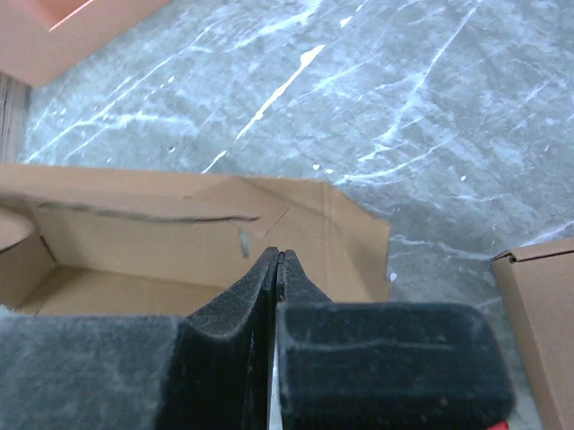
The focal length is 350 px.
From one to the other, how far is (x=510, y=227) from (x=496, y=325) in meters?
0.057

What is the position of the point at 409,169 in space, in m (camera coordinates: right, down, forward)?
(0.076, -0.028, 0.232)

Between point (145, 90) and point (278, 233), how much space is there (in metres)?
0.232

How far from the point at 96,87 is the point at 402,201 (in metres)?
0.332

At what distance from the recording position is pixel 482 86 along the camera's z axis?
8.86 inches

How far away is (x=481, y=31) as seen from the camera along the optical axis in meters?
0.232

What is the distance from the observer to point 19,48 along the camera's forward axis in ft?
1.150

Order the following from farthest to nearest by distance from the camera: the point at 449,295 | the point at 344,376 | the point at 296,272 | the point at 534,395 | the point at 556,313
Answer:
the point at 449,295 → the point at 534,395 → the point at 556,313 → the point at 296,272 → the point at 344,376

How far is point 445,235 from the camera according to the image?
0.711ft

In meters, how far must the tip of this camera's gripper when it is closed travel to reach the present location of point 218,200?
0.053

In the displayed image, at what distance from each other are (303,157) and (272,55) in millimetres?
96

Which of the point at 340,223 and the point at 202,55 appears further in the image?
the point at 202,55

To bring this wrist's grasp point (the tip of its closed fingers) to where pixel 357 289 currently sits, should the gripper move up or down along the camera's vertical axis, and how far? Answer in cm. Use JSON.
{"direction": "down", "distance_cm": 2.6}

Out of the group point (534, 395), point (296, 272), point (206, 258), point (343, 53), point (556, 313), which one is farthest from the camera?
point (343, 53)

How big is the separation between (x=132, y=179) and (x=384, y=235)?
139mm

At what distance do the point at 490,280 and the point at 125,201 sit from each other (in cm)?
21.1

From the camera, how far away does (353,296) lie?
0.196 meters

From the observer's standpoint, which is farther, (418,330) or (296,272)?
(296,272)

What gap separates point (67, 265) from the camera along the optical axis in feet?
0.921

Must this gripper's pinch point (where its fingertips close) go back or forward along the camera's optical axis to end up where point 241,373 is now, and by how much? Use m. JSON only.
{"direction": "back", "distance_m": 0.097}

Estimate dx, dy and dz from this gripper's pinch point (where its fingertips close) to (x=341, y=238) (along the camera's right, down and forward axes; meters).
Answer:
(0.029, -0.003, 0.043)

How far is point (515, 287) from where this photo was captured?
0.496 ft

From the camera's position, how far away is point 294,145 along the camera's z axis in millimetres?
267

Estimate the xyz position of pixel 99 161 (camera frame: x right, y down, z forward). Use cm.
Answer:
(-19.1, -5.0, 34.3)

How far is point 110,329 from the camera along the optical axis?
3.3 centimetres

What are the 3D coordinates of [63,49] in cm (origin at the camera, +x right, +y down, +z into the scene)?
(-24.1, -17.0, 36.4)

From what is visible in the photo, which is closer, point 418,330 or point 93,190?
point 418,330
